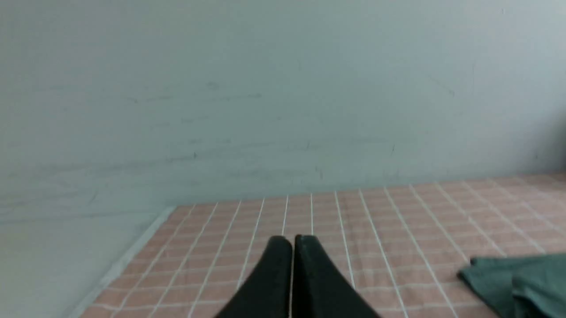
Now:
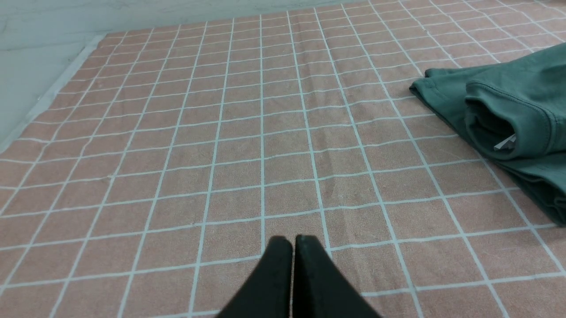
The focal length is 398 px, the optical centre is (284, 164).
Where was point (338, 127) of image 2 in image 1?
[389, 311]
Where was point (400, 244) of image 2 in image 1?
out of view
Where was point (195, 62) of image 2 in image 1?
[253, 235]
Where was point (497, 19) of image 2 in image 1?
[535, 208]
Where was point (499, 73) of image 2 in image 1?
[544, 270]
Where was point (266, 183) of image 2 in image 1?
out of view
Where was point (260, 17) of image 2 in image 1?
[311, 196]
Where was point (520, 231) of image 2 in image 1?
out of view
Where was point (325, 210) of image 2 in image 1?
out of view
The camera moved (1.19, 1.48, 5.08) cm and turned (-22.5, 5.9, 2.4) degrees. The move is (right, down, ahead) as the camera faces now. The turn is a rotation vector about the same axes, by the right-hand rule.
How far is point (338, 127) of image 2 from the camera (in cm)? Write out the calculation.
Match in image 1: (389, 311)
Lens distortion: small
Without the rotation = (389, 311) rotated by (22.5, -5.9, -2.4) degrees = (343, 144)
Disparity in y = 144 - 127 = 17 px
Pixels from centre = 144 - 164 = -20 px
Depth = (focal length * move down - pixels from centre * move ahead) / disparity = (398 * 1.48 - (-20) * 5.08) / 17 = (589.04 - (-101.6)) / 17 = 690.64 / 17 = 40.6 cm
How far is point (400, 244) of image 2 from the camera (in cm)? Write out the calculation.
Match in image 1: out of view, so can't triangulate
Depth by eye ~ 28.4 cm
